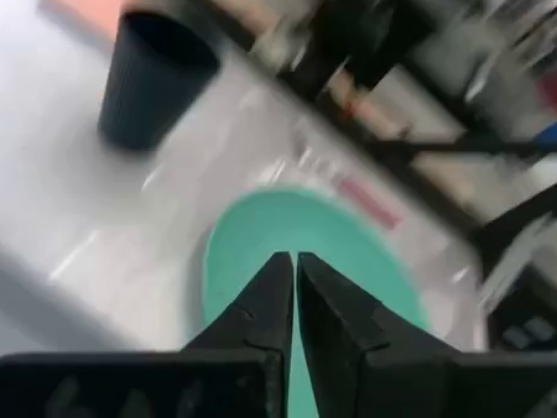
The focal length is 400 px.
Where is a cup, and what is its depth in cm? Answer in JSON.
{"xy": [146, 77], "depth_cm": 27.9}
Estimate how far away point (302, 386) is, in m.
0.311
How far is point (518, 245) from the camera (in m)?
0.552
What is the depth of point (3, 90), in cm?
31.4
